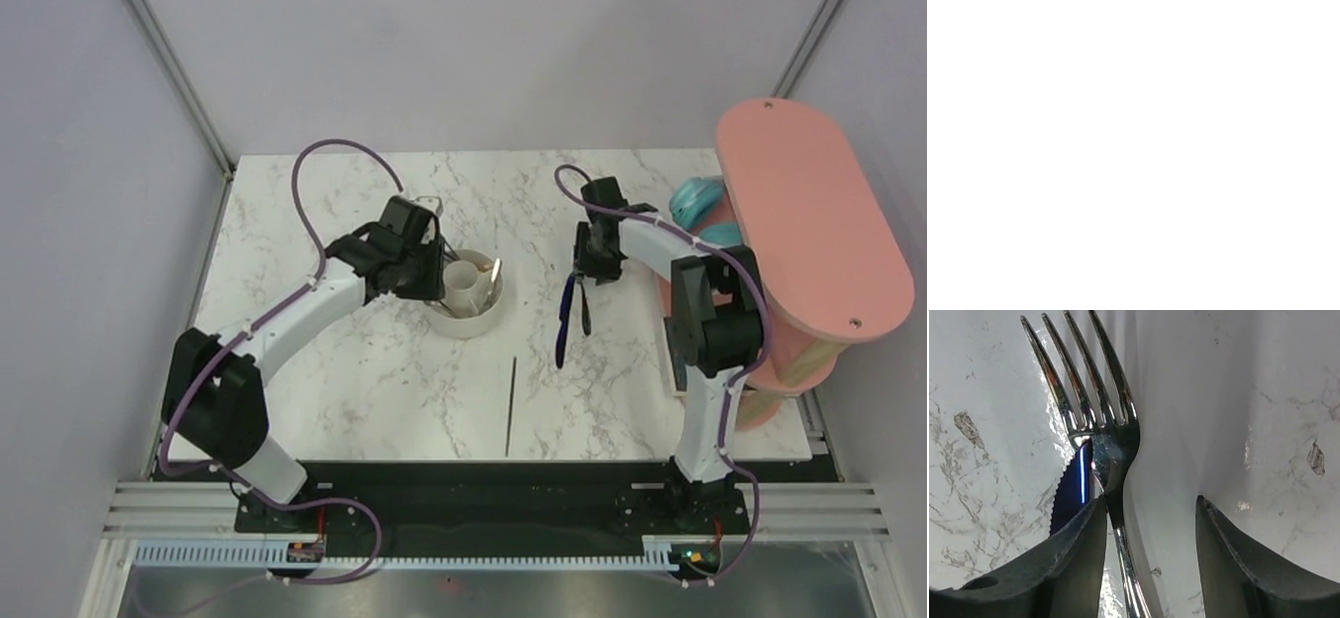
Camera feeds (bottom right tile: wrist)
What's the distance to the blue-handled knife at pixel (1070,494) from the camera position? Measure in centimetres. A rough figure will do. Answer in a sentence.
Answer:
The estimated depth of the blue-handled knife at pixel (1070,494) from the camera is 15cm.
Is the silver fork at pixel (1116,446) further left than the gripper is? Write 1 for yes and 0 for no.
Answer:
1
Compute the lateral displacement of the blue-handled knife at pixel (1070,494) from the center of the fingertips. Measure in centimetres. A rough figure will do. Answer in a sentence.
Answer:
The arm's lateral step to align the jaws with the blue-handled knife at pixel (1070,494) is 3cm left.
